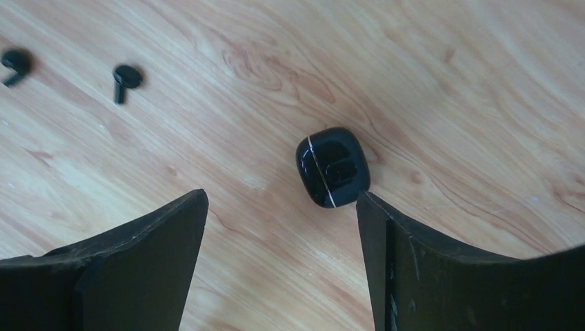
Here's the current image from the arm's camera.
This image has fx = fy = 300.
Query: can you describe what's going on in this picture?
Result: a wrist or gripper camera is looking down at a light wood-grain surface. a glossy black rounded case sits near the middle, and two small black earbuds lie off toward the upper left. two dark gripper fingers reach in from the bottom corners.
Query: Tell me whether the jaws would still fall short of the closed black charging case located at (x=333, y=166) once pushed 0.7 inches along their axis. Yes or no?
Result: Yes.
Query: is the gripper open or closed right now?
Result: the gripper is open, with a gap between its two fingers.
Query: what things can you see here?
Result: two black earbuds, a glossy black case, a wood-grain surface, two gripper fingers
